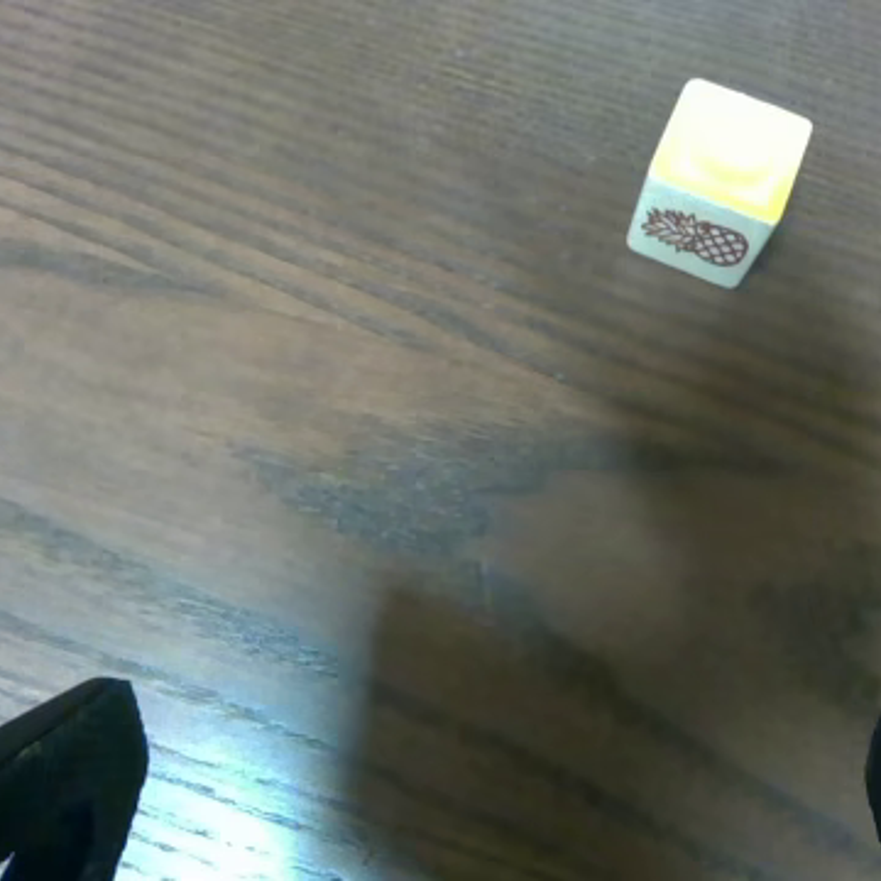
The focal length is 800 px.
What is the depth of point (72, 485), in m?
0.18
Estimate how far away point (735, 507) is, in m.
0.18
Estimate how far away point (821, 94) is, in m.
0.21
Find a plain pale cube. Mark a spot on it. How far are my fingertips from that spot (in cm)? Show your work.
Where the fingertips would meet: pixel (493, 722), depth ≈ 9.5 cm
Plain pale cube: pixel (730, 148), depth ≈ 17.1 cm
Forward = object depth - fingertip depth = 17.1 - 9.5 = 7.6 cm
Right of the fingertips ≈ 5.0 cm
Down from the fingertips ≈ -9.7 cm
Distance = sqrt(forward^2 + right^2 + down^2) = sqrt(7.6^2 + 5.0^2 + (-9.7)^2) = 13.3 cm
